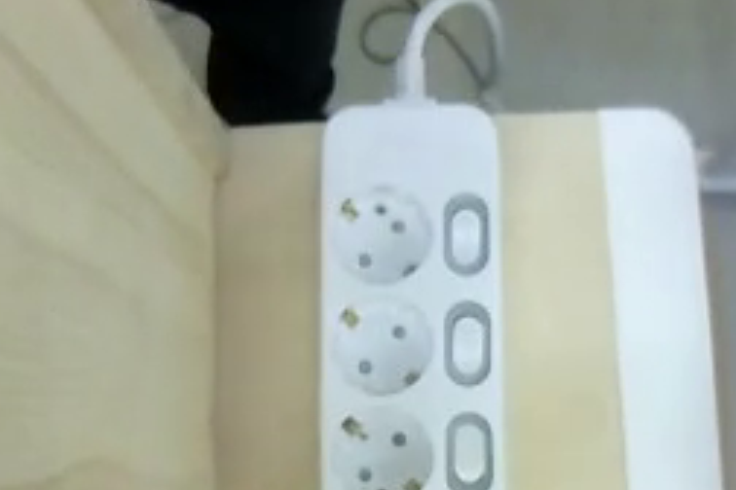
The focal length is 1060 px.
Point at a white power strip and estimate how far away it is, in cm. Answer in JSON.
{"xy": [410, 368], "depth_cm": 38.9}
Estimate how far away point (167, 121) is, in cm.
34.6
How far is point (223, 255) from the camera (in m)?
0.437
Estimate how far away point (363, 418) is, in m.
0.389
